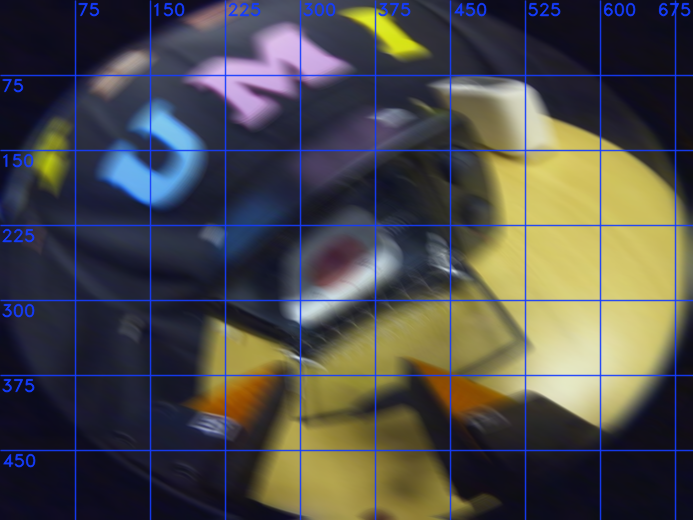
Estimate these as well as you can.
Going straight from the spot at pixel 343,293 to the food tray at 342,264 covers five centimetres.
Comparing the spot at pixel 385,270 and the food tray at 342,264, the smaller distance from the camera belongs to the spot at pixel 385,270.
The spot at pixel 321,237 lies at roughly thirty-four centimetres from the camera.
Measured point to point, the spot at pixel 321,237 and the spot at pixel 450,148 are twenty-three centimetres apart.
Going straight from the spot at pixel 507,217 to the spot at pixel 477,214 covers thirteen centimetres.
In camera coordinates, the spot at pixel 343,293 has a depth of twenty-five centimetres.
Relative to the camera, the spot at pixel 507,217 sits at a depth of twenty-six centimetres.
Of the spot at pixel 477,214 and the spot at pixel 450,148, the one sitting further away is the spot at pixel 477,214.
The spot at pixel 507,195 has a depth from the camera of twenty-eight centimetres.
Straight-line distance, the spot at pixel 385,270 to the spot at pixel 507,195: twenty-four centimetres.
